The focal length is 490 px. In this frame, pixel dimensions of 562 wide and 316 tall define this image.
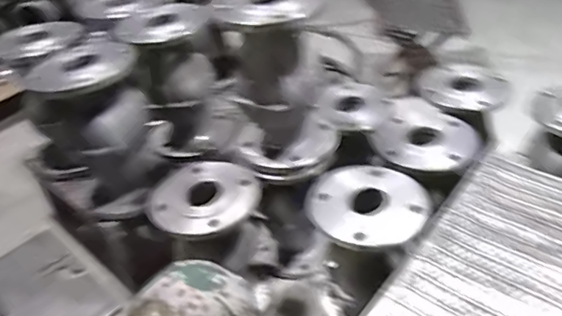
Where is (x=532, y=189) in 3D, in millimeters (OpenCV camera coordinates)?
(436, 54, 855)

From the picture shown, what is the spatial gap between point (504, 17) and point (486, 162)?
1341 millimetres

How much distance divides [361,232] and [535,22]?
164.3cm

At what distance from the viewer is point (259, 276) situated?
0.995m

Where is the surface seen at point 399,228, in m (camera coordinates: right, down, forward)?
(0.175, 0.104, 0.726)

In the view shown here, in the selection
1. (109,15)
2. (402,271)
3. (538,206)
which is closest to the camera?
(402,271)

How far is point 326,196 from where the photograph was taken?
78.3 centimetres

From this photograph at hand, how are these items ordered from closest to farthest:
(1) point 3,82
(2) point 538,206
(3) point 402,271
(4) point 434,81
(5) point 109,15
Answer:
(3) point 402,271, (2) point 538,206, (5) point 109,15, (4) point 434,81, (1) point 3,82

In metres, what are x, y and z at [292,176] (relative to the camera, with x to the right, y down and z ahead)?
(0.020, 0.033, 0.871)

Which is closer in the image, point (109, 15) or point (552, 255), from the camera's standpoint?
point (552, 255)

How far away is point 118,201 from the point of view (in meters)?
0.936

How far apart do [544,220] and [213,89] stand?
716 millimetres

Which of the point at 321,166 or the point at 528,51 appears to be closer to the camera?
the point at 321,166

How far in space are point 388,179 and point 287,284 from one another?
14.40 inches

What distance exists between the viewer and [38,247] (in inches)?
43.78

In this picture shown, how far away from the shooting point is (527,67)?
1.968m

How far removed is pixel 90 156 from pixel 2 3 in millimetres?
951

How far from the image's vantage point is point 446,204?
862 millimetres

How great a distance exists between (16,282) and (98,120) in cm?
47.5

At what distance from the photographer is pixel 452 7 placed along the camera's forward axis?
1307mm

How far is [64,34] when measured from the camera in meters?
0.893

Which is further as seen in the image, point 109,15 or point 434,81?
point 434,81

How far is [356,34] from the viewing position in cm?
185.6
